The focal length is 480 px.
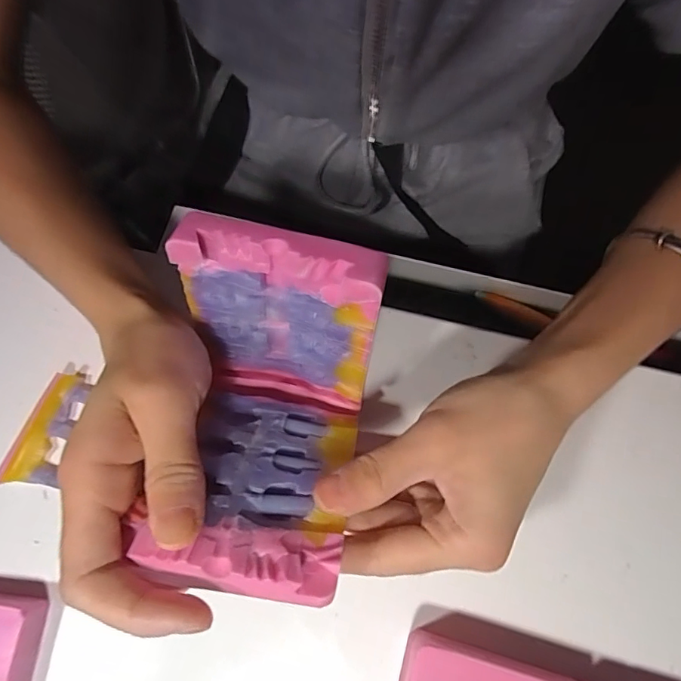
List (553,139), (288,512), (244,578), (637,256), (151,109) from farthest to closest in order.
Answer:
(151,109) → (553,139) → (637,256) → (288,512) → (244,578)

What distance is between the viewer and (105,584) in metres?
0.153

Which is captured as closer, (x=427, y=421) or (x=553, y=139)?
(x=427, y=421)

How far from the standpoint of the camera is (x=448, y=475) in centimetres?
18.7

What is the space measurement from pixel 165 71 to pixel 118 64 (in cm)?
9.9

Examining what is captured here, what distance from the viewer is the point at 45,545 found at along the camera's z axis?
0.783 feet

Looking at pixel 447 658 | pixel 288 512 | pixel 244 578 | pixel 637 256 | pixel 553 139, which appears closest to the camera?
pixel 244 578

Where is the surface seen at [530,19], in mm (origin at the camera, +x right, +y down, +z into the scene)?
(83, -141, 213)

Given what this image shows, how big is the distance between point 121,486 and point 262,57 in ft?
0.680

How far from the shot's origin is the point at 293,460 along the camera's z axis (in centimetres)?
20.2

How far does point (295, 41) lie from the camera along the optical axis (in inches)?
8.55

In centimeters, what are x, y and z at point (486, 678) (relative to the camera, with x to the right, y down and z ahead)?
(6.1, 14.2, 20.4)

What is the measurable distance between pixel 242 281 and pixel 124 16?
35.40 inches

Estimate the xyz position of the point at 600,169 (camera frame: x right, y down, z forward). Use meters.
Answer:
(0.241, -0.159, 0.450)

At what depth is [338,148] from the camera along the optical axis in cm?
37.9

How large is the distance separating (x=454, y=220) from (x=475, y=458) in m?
0.276

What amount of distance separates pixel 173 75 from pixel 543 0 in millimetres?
901

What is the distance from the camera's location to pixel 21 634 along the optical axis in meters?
0.211

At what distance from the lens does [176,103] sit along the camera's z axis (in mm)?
936

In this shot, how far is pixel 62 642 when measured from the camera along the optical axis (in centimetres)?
22.5

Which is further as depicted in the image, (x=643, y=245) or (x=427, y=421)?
(x=643, y=245)

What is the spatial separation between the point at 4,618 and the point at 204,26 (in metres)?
0.302
